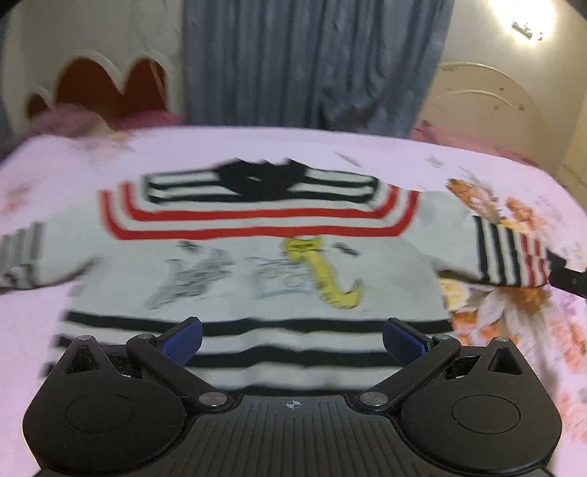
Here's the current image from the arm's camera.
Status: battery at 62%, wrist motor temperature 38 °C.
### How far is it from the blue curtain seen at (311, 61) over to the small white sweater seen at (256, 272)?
144.6 cm

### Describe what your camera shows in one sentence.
A small striped sweater is spread out on a pale floral sheet, with a dark curtain behind it and two black gripper fingers in the foreground.

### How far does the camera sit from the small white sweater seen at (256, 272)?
30.2 cm

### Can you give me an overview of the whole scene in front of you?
A white sweater with dark stripes and a red band lies with its sleeves spread on a pinkish-white sheet printed with orange flowers. Behind it are a blue-grey curtain, pale walls and some blurry brown, curved shapes. Two black gripper fingers reach in from the bottom of the view.

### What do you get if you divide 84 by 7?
Dividing 84 by 7 gives 12.

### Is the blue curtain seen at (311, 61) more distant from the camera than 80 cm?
yes

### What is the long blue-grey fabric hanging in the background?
A curtain

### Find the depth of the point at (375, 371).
22.5 cm

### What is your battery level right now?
62%

